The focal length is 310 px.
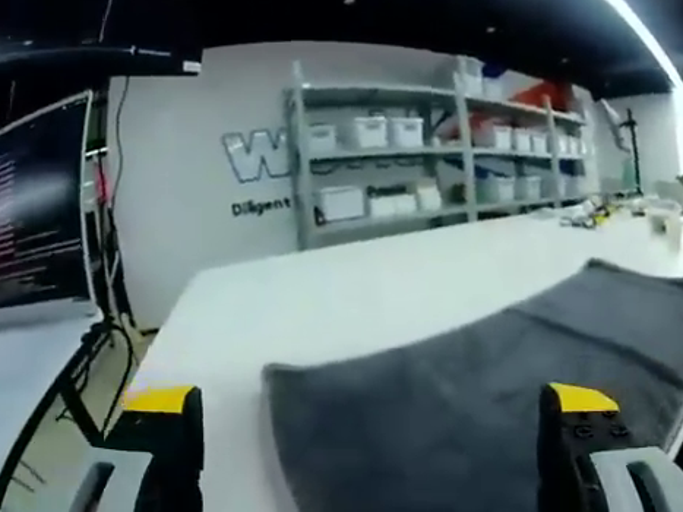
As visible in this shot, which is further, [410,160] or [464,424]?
[410,160]

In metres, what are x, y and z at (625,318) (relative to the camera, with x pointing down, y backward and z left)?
(0.095, -0.310, -0.418)

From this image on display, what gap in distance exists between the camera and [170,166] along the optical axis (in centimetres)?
237.8

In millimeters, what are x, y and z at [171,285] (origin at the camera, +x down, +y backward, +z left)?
(270, -2514, 1543)

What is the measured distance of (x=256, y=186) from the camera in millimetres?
2681

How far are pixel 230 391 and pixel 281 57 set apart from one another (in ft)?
10.083

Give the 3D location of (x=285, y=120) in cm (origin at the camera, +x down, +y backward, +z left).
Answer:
(-124.8, -266.8, 53.2)

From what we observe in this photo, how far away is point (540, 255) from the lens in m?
0.710

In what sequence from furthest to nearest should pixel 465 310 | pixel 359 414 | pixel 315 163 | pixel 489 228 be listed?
pixel 315 163
pixel 489 228
pixel 465 310
pixel 359 414

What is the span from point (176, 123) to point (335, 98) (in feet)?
4.775

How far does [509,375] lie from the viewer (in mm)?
281

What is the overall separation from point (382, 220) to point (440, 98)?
1.340 meters

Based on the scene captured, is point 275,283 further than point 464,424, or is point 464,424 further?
point 275,283

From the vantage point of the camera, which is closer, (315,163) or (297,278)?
(297,278)

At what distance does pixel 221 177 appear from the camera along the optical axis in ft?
8.429

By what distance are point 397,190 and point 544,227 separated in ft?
7.034

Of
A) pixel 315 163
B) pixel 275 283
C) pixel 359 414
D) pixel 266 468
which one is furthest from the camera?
pixel 315 163

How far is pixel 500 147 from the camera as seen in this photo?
2.797m

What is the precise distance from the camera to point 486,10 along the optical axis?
84.70 inches

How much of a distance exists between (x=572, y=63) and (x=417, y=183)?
3228 mm

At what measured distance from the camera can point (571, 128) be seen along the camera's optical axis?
11.755 ft

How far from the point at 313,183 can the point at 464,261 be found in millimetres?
2279

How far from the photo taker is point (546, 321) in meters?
0.376
